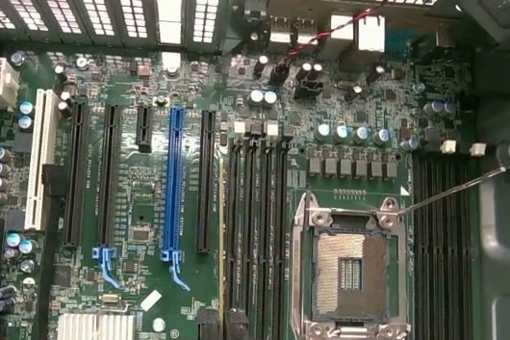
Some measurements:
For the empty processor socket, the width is 1.9 in.
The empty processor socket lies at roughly 9.6 in from the camera.
